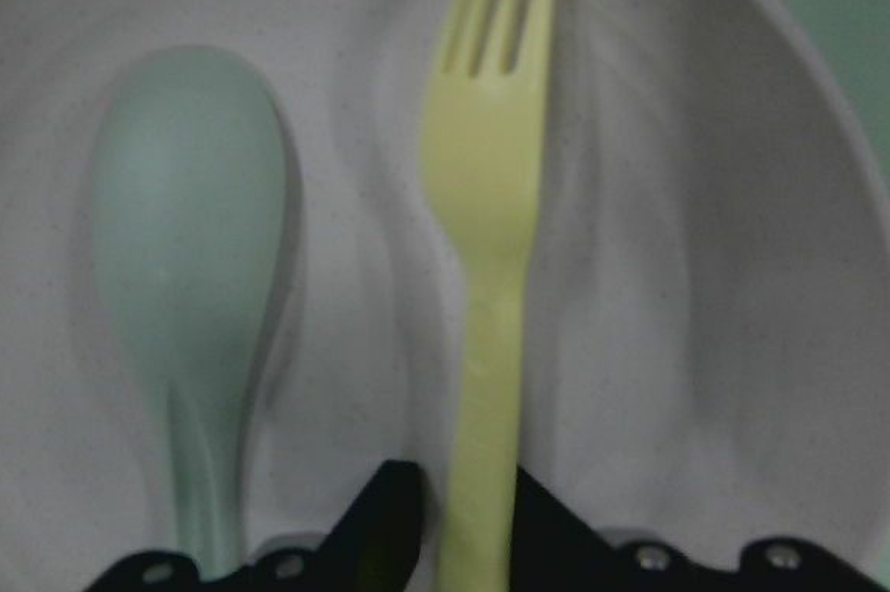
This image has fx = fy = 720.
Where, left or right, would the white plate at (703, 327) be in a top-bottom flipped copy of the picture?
right
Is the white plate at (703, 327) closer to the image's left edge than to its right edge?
no
